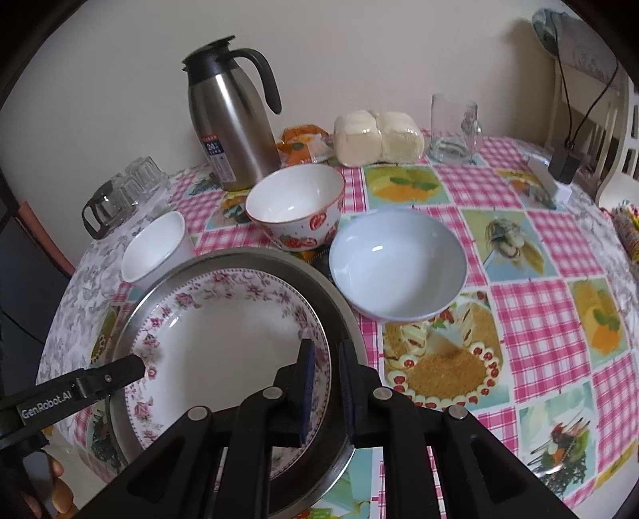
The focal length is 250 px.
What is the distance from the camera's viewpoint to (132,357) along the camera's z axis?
0.421ft

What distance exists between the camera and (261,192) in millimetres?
279

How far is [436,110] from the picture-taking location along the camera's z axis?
0.988ft

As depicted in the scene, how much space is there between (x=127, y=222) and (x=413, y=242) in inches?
23.09

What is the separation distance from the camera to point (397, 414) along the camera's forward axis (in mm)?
66

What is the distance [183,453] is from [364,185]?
35.9cm

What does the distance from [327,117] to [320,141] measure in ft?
0.497

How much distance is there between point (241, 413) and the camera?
66mm

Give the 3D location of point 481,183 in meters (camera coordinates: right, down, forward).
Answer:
(0.248, -0.154, 0.307)

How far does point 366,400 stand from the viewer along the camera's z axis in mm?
76

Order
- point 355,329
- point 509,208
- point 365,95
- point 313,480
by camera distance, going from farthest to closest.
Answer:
point 365,95, point 509,208, point 355,329, point 313,480

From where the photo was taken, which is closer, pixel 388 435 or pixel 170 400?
pixel 388 435

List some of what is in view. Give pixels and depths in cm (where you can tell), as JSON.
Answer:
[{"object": "glass mug", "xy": [453, 127]}, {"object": "pale blue bowl", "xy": [397, 263], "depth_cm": 22.9}, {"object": "pan", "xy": [319, 288], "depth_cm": 18.3}, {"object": "steel thermos jug", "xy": [231, 119], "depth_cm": 30.1}, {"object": "strawberry-patterned bowl", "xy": [295, 203], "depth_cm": 30.7}, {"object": "plate", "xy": [224, 327], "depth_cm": 20.7}]

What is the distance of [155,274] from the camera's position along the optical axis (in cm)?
23.5

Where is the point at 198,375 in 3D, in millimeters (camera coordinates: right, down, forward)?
(-110, 82, 184)

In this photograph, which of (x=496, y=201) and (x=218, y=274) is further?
(x=496, y=201)

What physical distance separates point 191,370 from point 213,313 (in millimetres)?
58

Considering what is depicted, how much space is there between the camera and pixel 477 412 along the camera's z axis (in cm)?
15.1
